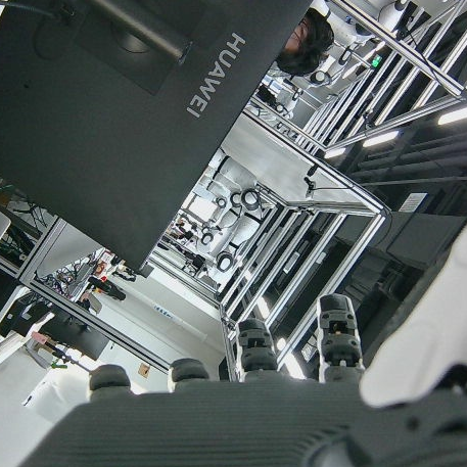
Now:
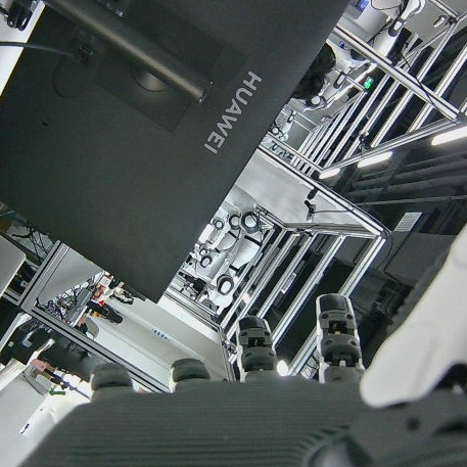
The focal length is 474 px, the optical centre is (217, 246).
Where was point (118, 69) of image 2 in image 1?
[99, 30]
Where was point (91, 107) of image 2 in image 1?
[72, 69]
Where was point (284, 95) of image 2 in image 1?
[268, 58]
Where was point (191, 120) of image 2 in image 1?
[174, 83]
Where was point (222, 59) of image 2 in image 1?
[205, 20]
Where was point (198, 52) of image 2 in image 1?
[181, 12]
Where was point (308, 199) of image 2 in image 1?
[307, 176]
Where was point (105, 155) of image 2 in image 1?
[87, 119]
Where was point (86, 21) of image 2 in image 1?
out of view
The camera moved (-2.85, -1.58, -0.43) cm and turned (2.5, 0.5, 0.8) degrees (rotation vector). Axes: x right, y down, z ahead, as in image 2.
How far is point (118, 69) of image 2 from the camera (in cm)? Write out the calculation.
In image 1: (99, 30)
Lens distortion: small
With the camera's turn undone = (99, 30) rotated by (-2.5, -0.5, -0.8) degrees = (94, 56)
Parallax in x = 94 - 118 = -24 px
Pixels from centre = 94 - 217 = -123 px
Depth = (focal length · move right - pixels from centre · move ahead) / parallax = (474 · (-2.85) - (-123) · (-0.43)) / (-24) = (-1350.9 - 52.89) / (-24) = -1403.79 / (-24) = 58.5 cm
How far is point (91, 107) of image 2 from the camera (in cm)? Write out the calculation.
In image 1: (72, 69)
Lens distortion: small
With the camera's turn undone = (72, 69) rotated by (-2.5, -0.5, -0.8) degrees = (67, 94)
Parallax in x = 67 - 91 = -24 px
Pixels from centre = 67 - 217 = -150 px
Depth = (focal length · move right - pixels from centre · move ahead) / parallax = (474 · (-2.85) - (-150) · (-0.43)) / (-24) = (-1350.9 - 64.5) / (-24) = -1415.4 / (-24) = 59.0 cm
